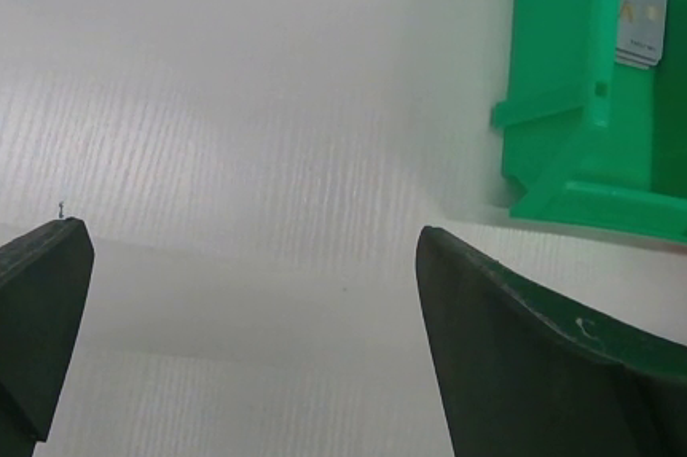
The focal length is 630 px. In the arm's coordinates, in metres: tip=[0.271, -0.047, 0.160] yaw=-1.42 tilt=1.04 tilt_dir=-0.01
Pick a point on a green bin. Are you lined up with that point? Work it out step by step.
Green bin: pixel (662, 150)
Spot straight below the gripper: (182, 239)
Gap right in the image ~ 0.275 m
Gap up in the image ~ 0.052 m
Image right, in the arm's axes = (cos(yaw), sin(yaw)) = (cos(-1.42), sin(-1.42)) = (0.150, -0.989)
Image up, in the arm's axes = (-sin(yaw), cos(yaw)) = (0.989, 0.150)
Move = gap right * image right + gap up * image up = 0.275 * (0.150, -0.989) + 0.052 * (0.989, 0.150) = (0.093, -0.264) m
Target = tip + move = (0.271, -0.047) + (0.093, -0.264) = (0.364, -0.311) m
Length of the move = sqrt(0.093**2 + (-0.264)**2) = 0.280 m
Lined up (within 0.02 m)? 0.280 >= 0.02, so no
